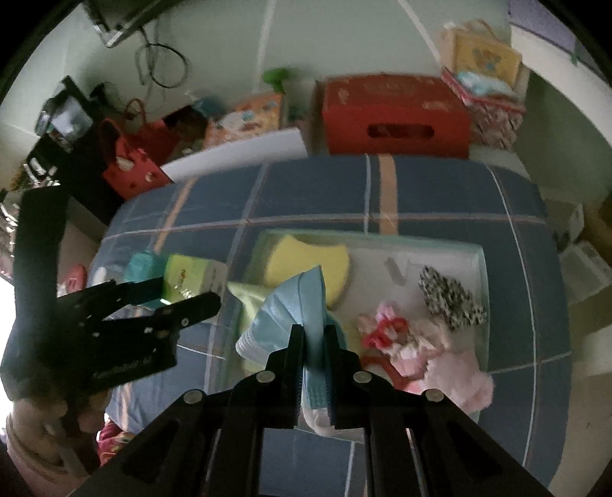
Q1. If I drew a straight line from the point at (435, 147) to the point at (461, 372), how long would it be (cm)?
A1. About 47.0 centimetres apart.

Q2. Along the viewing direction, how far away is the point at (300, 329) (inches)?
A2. It's 4.5 inches away.

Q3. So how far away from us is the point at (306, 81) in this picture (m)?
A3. Maybe 0.544 metres.

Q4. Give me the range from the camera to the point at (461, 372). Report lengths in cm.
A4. It's roughly 16.1 centimetres from the lens.

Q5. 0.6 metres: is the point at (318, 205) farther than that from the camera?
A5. no

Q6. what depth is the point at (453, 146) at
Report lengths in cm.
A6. Close to 40.4 centimetres.

